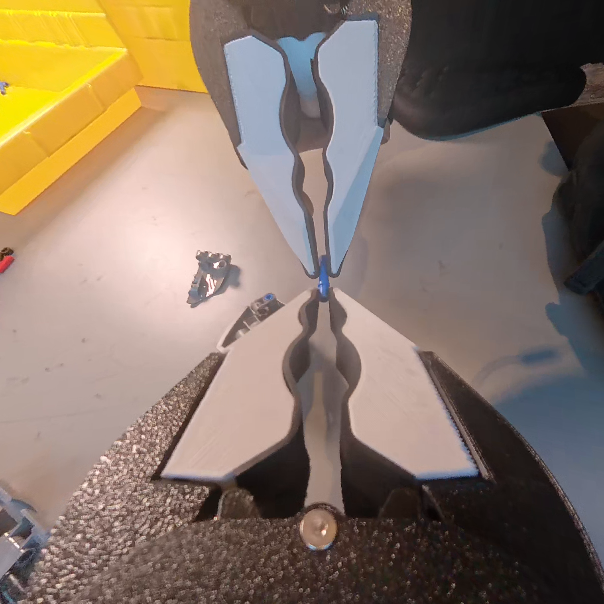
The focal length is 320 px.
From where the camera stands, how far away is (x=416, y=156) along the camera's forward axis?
0.28 metres

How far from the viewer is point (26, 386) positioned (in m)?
0.22

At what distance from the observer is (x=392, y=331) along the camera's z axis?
0.10 metres

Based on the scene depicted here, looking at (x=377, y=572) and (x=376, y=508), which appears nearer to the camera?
(x=377, y=572)

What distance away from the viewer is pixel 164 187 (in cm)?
31.6

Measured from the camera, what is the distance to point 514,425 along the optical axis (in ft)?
0.49

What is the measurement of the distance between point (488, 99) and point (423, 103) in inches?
2.09

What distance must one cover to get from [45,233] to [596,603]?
0.39m

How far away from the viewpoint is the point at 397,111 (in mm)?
297

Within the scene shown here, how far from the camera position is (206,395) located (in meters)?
0.08

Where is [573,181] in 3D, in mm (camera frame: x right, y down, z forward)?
(177, -76, 199)

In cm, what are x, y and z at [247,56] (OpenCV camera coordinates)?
(-2.1, -10.2, 14.6)

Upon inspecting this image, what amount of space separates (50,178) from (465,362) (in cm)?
40.2

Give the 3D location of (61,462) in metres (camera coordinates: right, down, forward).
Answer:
(-0.134, 0.093, 0.188)

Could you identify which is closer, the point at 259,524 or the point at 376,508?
the point at 259,524

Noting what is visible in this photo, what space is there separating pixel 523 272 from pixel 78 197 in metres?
0.38

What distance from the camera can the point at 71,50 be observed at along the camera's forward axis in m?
0.39

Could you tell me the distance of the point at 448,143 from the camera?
27.8 centimetres

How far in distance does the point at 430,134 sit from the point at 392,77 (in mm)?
173
